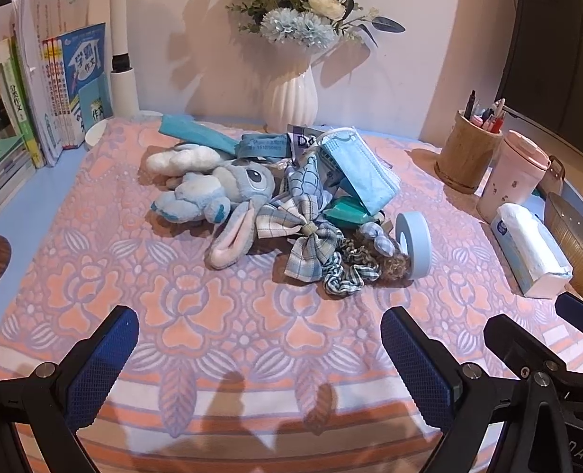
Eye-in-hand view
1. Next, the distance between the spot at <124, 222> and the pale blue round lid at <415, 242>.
290 mm
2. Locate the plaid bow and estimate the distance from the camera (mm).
<310, 247>, 258 mm
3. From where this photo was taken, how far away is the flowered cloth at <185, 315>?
221 mm
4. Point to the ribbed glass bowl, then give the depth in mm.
not in view
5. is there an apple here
no
